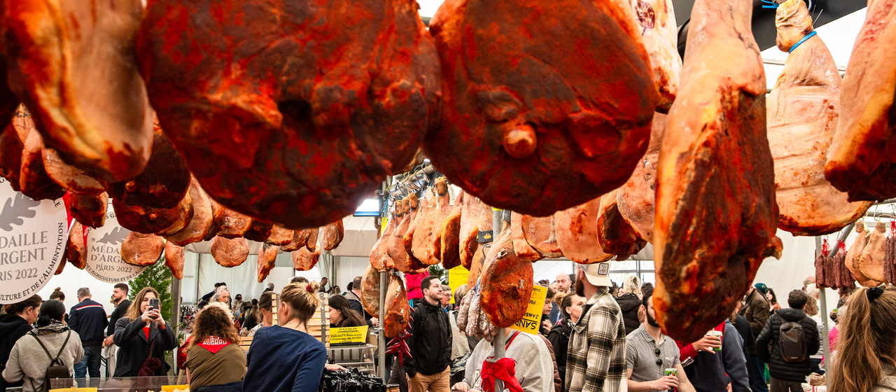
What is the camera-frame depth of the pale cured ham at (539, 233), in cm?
260.9
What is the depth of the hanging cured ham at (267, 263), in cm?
559.8
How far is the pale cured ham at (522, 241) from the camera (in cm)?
282.4
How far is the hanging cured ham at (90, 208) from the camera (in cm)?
230.7
